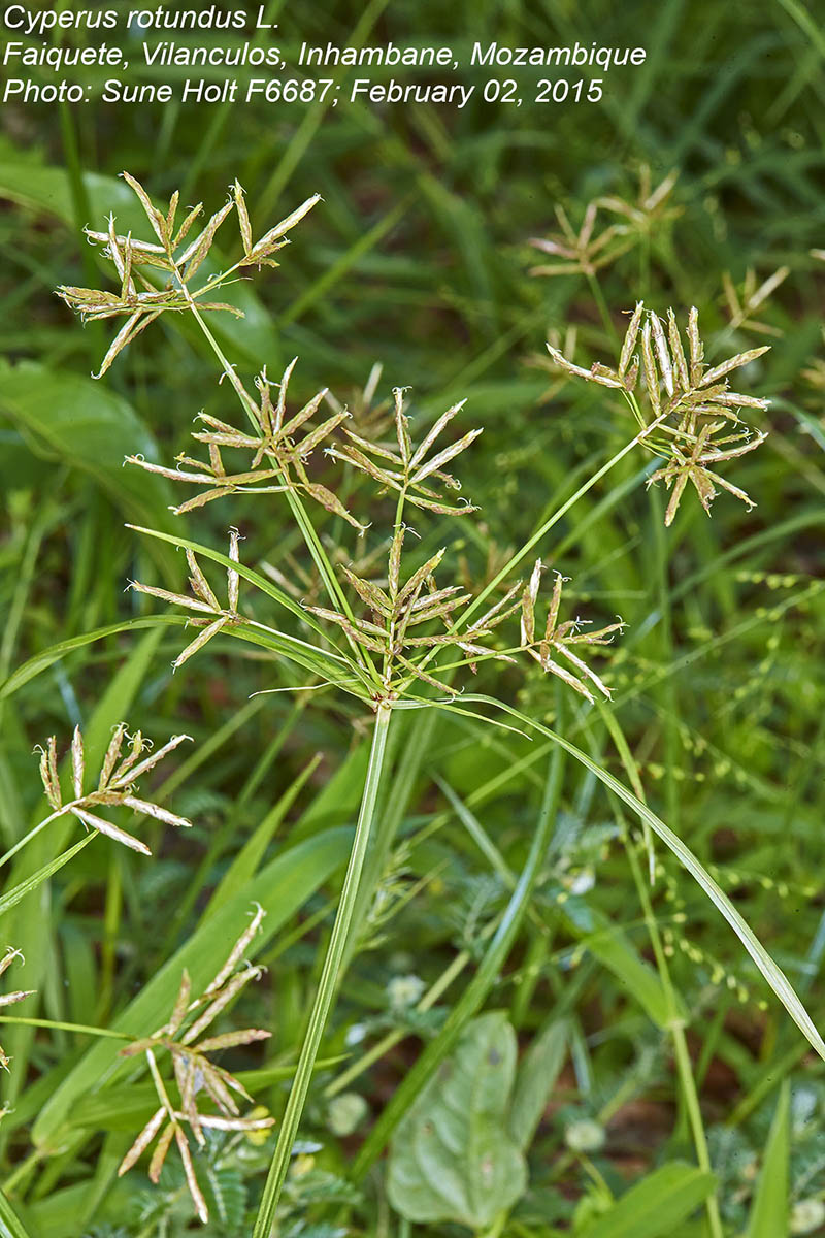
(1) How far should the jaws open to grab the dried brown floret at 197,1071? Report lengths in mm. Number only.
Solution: 22
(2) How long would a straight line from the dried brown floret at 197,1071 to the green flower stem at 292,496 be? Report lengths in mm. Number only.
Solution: 81
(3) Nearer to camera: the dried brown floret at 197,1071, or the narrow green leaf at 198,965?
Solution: dried brown floret
